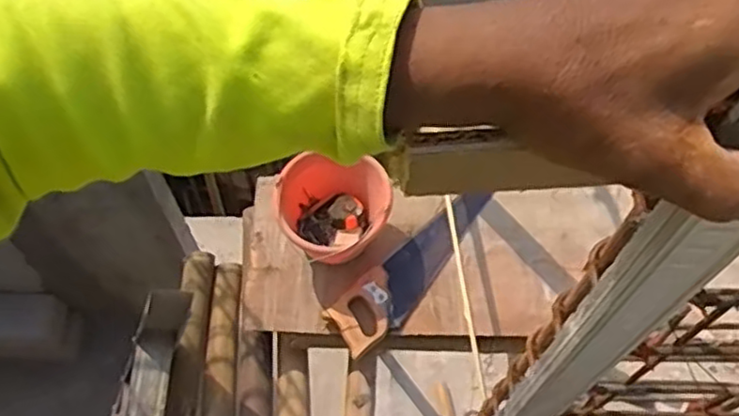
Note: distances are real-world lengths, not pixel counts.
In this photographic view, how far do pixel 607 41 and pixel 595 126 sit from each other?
0.027 m

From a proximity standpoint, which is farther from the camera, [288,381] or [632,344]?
[288,381]

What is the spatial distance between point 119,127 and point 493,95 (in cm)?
13.7

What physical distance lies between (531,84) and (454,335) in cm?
120.2

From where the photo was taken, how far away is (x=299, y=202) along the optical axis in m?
1.504

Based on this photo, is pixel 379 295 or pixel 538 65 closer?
pixel 538 65

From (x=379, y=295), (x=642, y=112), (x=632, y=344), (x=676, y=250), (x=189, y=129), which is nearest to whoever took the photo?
(x=642, y=112)

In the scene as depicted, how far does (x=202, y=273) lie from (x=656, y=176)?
1.437 meters

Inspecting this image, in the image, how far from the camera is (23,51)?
0.230m

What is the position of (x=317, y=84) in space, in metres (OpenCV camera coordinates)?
(-0.018, -0.044, 0.234)

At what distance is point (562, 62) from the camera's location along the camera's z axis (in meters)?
0.218

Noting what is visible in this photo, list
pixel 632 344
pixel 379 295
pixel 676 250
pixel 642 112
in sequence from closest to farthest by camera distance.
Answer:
pixel 642 112 → pixel 676 250 → pixel 632 344 → pixel 379 295

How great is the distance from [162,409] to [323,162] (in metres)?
0.625

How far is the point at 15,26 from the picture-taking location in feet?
0.754

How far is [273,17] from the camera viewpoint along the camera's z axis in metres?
0.236

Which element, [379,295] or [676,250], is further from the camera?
[379,295]

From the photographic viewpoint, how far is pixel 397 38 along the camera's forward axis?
0.224 meters

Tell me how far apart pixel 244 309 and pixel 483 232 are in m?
0.569

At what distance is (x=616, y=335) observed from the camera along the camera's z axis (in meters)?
0.380

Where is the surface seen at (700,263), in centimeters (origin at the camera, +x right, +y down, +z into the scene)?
(14.6, 2.4, 29.9)

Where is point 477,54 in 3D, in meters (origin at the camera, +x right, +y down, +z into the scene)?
(0.036, -0.052, 0.225)

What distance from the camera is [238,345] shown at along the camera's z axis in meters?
1.456

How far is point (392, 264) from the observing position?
1.519 m
